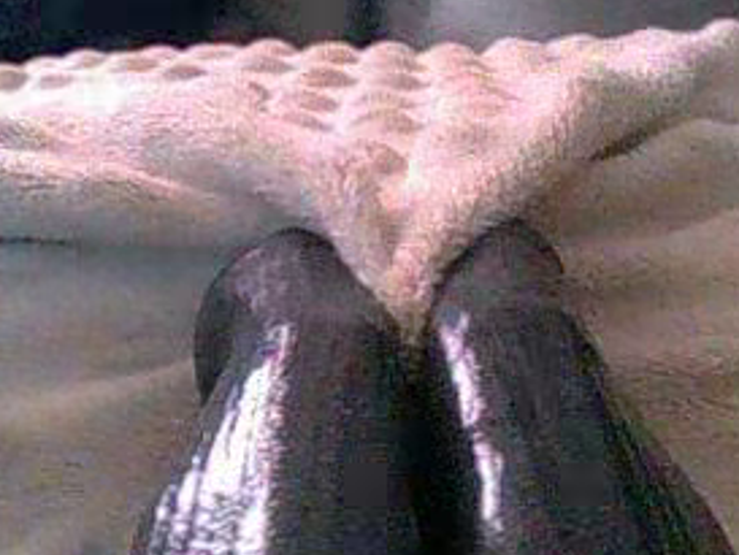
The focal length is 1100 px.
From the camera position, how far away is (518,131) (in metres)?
0.116

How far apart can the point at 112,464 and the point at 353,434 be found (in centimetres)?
3.8

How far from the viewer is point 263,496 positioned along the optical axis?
0.206 feet

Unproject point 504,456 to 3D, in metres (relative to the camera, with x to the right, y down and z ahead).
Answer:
(0.008, 0.011, 0.067)

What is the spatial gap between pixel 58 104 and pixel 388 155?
4.0cm

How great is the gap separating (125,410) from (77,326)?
0.011 meters

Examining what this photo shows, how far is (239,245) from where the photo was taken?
106mm

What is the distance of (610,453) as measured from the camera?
0.068 metres

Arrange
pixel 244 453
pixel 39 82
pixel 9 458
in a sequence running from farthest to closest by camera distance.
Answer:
1. pixel 39 82
2. pixel 9 458
3. pixel 244 453

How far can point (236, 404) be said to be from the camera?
0.233 feet

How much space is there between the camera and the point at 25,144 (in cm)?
11.7

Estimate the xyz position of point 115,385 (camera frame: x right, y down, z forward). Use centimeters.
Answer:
(-2.4, 1.0, 10.3)

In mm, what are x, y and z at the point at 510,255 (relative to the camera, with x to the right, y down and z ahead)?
(11, -2, 90)

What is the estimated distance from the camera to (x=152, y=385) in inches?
4.09

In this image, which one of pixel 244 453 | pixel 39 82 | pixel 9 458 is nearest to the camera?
pixel 244 453

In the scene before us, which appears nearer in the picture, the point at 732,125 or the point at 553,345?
the point at 553,345

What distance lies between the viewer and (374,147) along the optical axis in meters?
0.115

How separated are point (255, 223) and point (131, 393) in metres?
0.020

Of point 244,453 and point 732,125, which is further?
point 732,125

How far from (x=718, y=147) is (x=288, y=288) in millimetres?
73

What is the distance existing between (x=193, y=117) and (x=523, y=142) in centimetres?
3.4

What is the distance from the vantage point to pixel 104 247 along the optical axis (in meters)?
0.108
